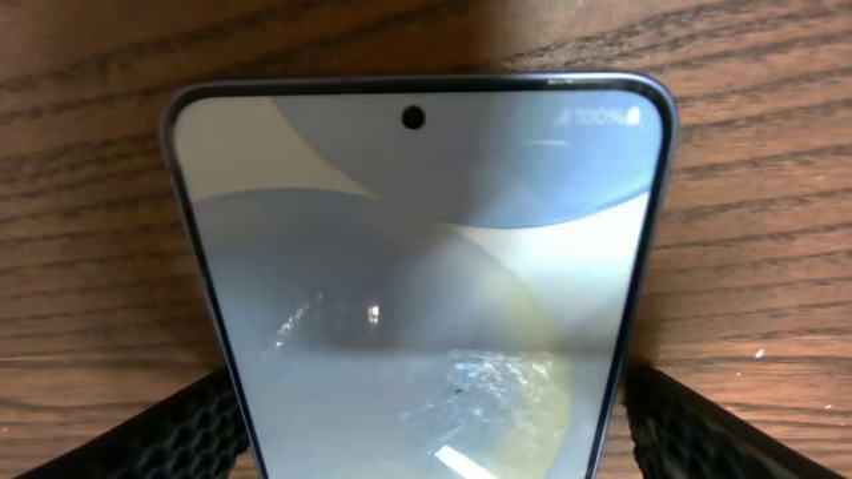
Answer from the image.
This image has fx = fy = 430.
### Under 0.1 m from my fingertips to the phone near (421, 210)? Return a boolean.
True

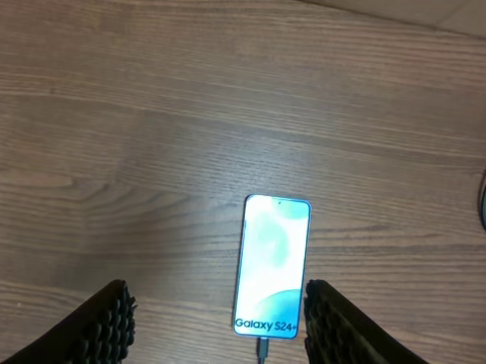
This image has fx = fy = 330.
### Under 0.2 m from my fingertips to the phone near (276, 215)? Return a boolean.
False

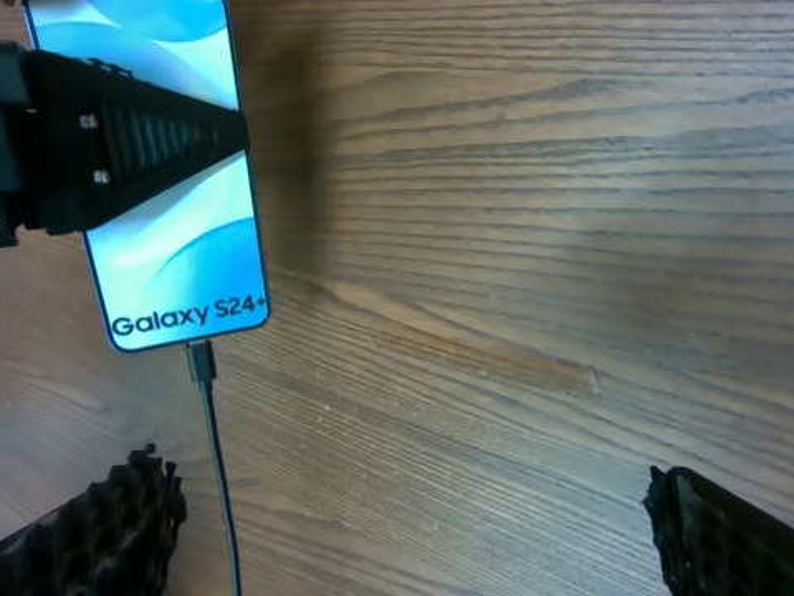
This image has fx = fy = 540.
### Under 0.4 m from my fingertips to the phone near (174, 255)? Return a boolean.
True

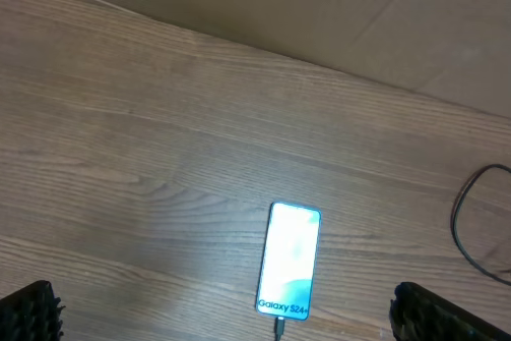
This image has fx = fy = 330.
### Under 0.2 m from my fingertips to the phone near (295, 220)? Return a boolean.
False

